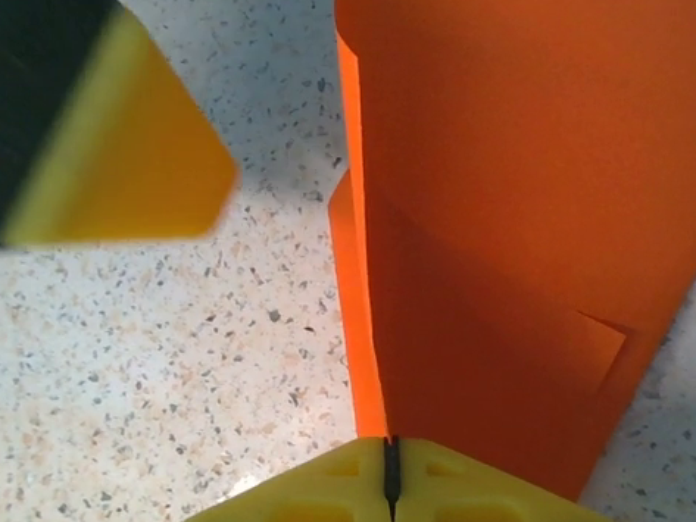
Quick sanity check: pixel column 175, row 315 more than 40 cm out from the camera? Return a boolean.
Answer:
False
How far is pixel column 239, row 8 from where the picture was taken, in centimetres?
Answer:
Roughly 21.5 cm.
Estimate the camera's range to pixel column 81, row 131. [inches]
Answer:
Roughly 3.1 in.
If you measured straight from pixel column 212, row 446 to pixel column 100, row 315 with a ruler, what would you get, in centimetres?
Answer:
Roughly 6.8 cm.
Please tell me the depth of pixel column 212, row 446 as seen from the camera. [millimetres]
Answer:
Roughly 163 mm.
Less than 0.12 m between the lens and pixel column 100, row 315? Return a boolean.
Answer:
False
